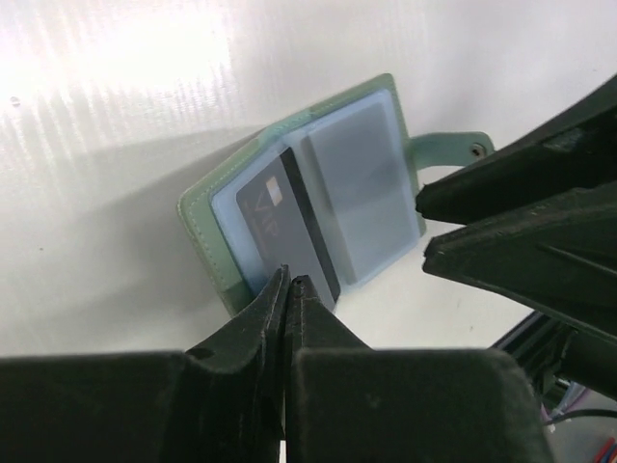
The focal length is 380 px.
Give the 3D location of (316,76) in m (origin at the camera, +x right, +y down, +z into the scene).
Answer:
(0.003, -0.077, 0.183)

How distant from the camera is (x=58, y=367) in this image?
0.033m

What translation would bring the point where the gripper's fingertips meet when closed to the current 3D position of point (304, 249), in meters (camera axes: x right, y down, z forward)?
(0.003, -0.013, 0.028)

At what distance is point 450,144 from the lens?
0.209 m

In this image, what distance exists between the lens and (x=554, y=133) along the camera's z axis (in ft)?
0.432

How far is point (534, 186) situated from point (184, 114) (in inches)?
5.53

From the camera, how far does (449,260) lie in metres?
0.129

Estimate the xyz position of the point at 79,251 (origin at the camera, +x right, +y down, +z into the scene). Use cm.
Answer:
(-8.8, 0.6, 14.2)

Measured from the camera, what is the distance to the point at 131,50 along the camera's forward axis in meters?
0.138

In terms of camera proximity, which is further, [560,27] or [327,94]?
[560,27]

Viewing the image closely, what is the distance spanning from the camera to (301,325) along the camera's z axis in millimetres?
92

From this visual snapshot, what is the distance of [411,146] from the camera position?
0.736 feet

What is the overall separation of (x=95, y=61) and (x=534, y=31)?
29.6cm

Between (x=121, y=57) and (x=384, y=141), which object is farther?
(x=384, y=141)

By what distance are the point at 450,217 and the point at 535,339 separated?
31.0 centimetres

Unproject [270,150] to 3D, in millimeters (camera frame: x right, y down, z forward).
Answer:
(-17, -36, 161)

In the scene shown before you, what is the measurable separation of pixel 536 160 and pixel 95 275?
6.79 inches

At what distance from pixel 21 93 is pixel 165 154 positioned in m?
0.049

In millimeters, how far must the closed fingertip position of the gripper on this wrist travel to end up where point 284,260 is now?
17

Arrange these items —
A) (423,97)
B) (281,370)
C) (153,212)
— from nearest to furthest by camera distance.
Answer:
(281,370) < (153,212) < (423,97)

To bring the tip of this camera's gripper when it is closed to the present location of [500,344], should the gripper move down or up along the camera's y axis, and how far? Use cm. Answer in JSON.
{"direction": "down", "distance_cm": 8.3}

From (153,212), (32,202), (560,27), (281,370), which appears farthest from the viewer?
(560,27)

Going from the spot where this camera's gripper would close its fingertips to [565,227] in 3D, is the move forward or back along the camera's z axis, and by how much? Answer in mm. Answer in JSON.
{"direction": "back", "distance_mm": 36}

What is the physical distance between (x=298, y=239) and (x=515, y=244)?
89 mm

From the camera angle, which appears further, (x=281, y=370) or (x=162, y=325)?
(x=162, y=325)

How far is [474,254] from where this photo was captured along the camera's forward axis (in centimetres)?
12.5

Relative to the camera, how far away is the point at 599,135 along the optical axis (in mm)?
128
